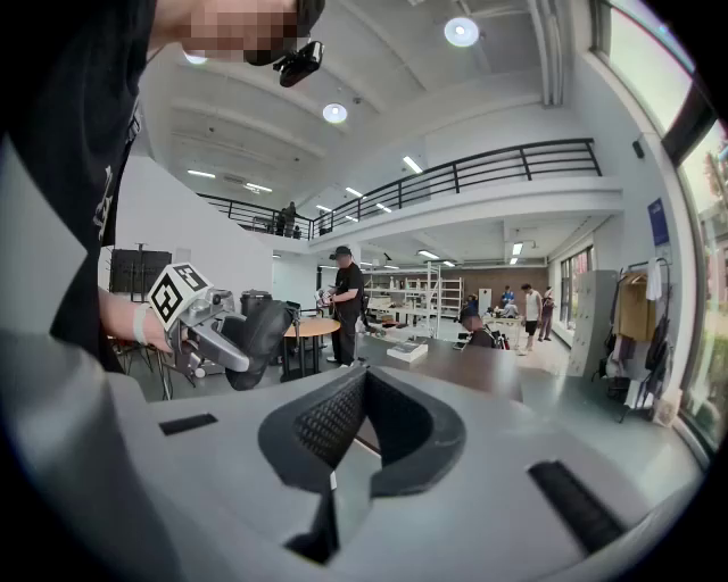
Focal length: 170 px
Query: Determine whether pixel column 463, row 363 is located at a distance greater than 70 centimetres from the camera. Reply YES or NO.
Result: YES
